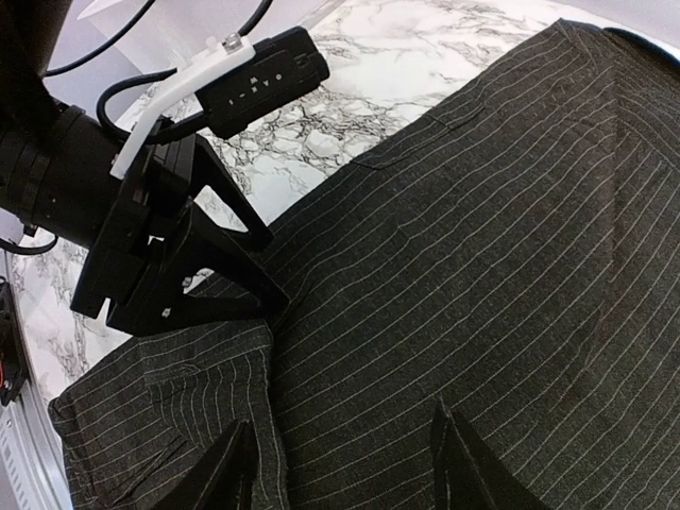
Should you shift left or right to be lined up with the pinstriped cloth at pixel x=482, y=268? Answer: Right.
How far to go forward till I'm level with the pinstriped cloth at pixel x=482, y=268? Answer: 10.6cm.
